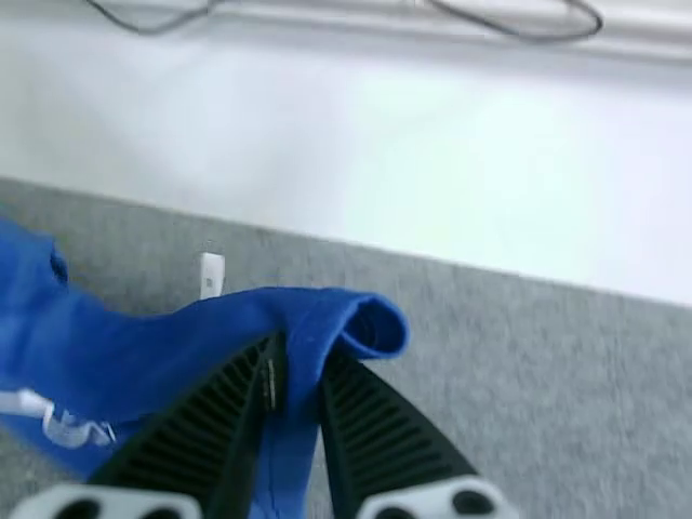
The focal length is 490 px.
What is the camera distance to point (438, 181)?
44.1cm

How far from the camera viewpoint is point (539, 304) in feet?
1.519

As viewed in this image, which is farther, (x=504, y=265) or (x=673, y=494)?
(x=504, y=265)

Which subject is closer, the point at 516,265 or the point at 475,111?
the point at 475,111

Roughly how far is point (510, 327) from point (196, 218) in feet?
1.185

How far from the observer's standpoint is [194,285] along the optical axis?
0.503 meters

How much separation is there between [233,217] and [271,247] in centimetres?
6.2

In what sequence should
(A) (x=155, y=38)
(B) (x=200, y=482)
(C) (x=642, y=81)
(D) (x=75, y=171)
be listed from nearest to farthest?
(B) (x=200, y=482)
(C) (x=642, y=81)
(A) (x=155, y=38)
(D) (x=75, y=171)

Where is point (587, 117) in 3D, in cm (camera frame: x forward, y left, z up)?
(36.5, -18.4, 10.1)

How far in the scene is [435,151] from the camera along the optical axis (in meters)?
0.421

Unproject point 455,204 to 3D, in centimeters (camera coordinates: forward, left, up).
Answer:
(45.5, -10.8, 4.5)

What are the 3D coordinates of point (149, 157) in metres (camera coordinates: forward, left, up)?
(0.525, 0.201, 0.102)

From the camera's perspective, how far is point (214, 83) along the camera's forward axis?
43.3 cm

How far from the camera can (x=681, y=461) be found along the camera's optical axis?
363 millimetres

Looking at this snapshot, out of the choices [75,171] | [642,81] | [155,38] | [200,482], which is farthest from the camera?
[75,171]

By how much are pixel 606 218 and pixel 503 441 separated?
8.13 inches

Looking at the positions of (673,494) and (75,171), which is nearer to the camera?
(673,494)

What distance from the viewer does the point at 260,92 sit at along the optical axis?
425 millimetres

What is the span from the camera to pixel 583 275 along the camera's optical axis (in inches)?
18.43

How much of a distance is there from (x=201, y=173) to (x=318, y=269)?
16.1 cm

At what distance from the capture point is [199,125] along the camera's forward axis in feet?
1.551

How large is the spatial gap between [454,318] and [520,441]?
4.70 inches

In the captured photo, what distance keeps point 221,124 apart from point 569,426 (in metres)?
0.396
